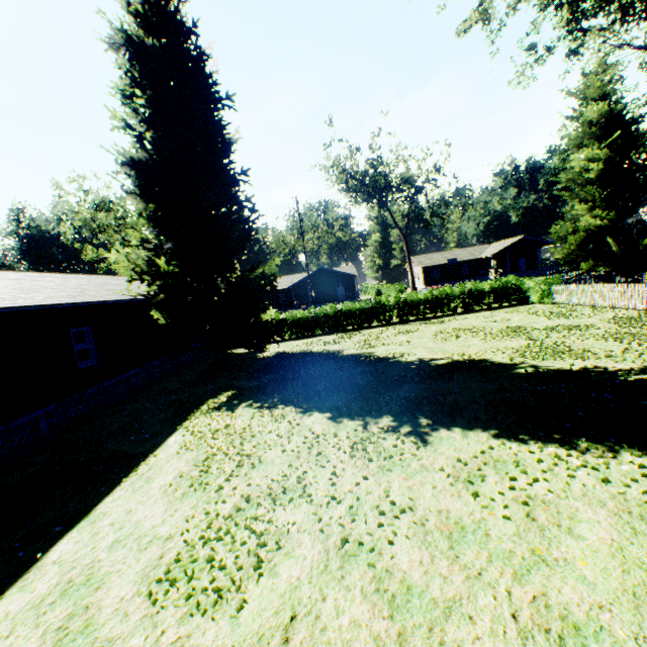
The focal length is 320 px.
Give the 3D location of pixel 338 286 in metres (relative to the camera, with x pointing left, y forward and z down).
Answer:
(-2.50, 55.12, -6.29)

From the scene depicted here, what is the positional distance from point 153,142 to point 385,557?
18418 mm

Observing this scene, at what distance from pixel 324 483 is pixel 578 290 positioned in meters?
21.3

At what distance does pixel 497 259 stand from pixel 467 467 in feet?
198

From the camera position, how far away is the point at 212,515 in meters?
5.76

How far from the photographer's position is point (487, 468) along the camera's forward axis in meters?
5.84

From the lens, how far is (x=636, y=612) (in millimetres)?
3238

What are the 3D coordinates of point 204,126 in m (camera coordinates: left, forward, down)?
(5.57, 15.18, -9.23)

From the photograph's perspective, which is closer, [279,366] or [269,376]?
[269,376]

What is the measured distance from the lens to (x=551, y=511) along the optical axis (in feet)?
15.3

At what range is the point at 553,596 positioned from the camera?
3.50m

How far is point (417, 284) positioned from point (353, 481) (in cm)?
5993

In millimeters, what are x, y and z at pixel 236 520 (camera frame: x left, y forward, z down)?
(1473, 5449, 3312)

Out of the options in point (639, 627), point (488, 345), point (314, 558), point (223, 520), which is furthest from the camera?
point (488, 345)

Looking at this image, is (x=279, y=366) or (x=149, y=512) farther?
(x=279, y=366)

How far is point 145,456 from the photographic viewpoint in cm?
852

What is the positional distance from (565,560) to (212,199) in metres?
17.4

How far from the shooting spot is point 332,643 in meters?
3.39

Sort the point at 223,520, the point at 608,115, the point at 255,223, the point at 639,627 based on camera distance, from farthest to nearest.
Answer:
the point at 608,115, the point at 255,223, the point at 223,520, the point at 639,627

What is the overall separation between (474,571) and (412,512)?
122 centimetres

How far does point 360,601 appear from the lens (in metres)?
3.79

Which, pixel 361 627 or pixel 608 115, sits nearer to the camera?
pixel 361 627

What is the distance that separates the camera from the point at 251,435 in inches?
344
